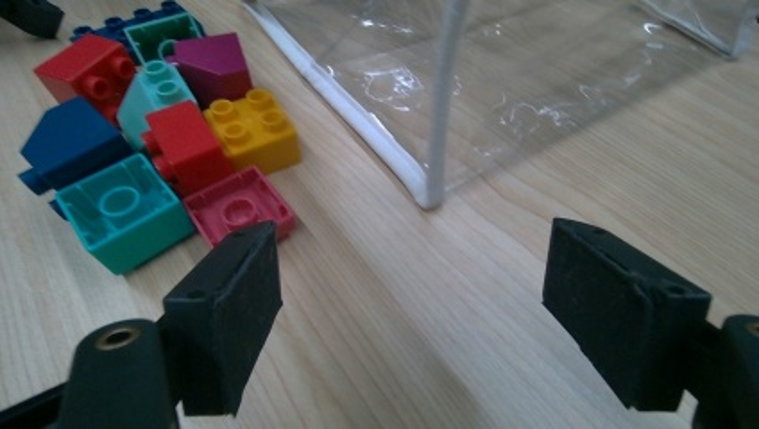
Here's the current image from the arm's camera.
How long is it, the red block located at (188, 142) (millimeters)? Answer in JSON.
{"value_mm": 35}
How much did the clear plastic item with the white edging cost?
Can't tell from the photo.
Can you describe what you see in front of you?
A cluster of colourful toy bricks sits on a pale wood-grain surface beside a clear plastic item with white edging, with two black gripper fingers in the foreground.
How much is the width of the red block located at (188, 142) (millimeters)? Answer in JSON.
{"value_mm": 24}
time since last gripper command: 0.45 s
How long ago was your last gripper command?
0.45 s ago
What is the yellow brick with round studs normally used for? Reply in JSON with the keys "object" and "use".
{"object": "yellow brick", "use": "building things by snapping it together with other toy bricks"}
